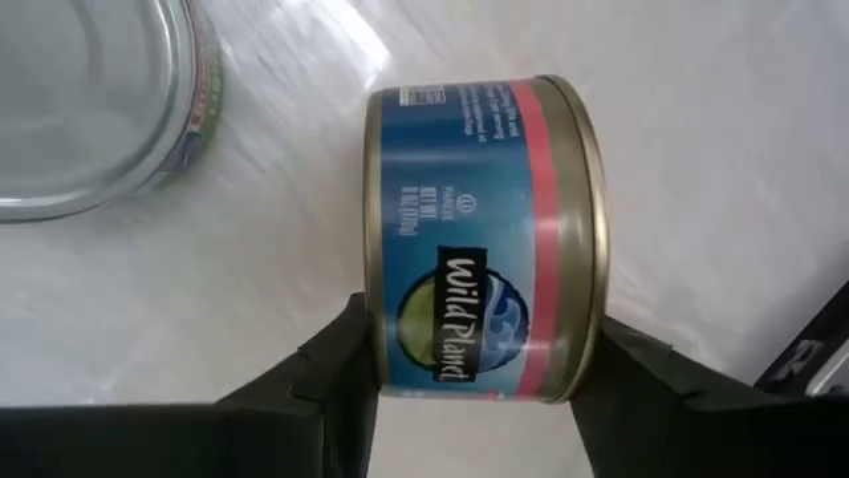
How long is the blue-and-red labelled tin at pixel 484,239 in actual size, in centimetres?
6.9 cm
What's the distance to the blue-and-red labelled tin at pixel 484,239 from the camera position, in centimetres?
7.9 cm
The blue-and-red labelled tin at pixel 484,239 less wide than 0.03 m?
no
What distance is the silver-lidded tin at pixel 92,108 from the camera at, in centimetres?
10.4 cm
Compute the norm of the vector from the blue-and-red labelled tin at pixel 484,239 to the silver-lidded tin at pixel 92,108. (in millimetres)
101 mm
